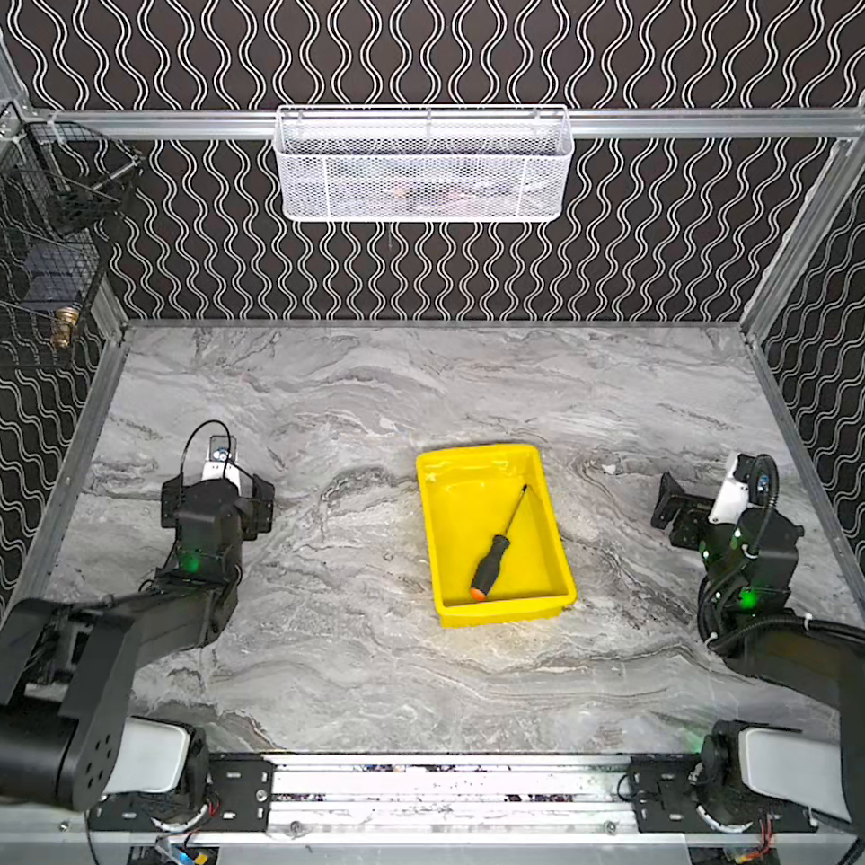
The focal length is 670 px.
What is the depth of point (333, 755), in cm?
79.4
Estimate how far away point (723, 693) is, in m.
0.833
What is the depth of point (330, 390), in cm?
113.7
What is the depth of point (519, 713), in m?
0.821
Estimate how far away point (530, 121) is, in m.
0.928
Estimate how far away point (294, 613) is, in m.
0.897
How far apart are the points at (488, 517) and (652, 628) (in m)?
0.258
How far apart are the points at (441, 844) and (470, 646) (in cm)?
22.0
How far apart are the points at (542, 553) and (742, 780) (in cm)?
34.9
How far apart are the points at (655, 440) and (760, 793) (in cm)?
53.8
